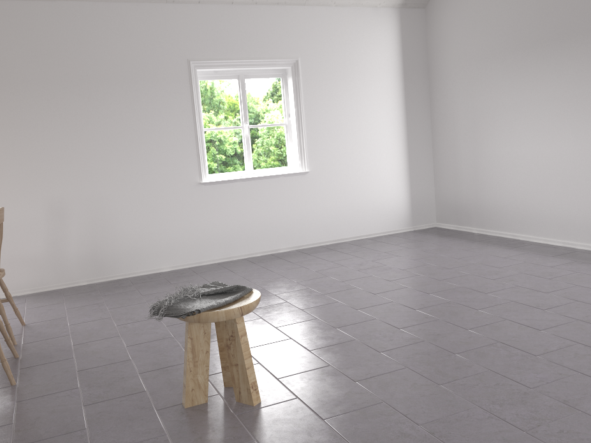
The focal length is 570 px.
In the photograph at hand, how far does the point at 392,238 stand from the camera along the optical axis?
6544 mm

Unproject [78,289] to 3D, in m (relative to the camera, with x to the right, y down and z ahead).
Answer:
(-2.02, 0.63, 5.24)

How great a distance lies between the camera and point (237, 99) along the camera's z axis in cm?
609

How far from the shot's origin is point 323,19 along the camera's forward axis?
244 inches

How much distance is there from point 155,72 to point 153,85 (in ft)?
0.41

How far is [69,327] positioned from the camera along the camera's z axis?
13.3 ft

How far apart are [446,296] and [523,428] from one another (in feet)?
6.09

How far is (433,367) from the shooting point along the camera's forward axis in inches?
112

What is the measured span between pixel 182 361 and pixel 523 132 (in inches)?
163

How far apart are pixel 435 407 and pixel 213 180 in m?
4.07

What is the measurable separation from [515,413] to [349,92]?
467 centimetres

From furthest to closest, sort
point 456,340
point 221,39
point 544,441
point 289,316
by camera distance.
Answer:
point 221,39, point 289,316, point 456,340, point 544,441

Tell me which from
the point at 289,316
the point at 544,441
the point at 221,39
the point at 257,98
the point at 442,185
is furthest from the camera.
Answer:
the point at 442,185

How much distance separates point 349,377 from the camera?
282 centimetres

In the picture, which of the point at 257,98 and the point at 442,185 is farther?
the point at 442,185

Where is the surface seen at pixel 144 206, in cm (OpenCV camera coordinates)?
(-150, -15, 558)

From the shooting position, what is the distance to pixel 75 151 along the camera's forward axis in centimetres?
527

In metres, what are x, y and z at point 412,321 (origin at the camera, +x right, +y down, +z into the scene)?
(0.74, 0.63, 3.57)

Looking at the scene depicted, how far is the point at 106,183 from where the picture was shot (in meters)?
5.41

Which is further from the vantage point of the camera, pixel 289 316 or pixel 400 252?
pixel 400 252

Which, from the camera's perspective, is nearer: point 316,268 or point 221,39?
point 316,268

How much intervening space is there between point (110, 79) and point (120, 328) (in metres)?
2.59

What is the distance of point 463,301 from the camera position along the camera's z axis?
390 centimetres
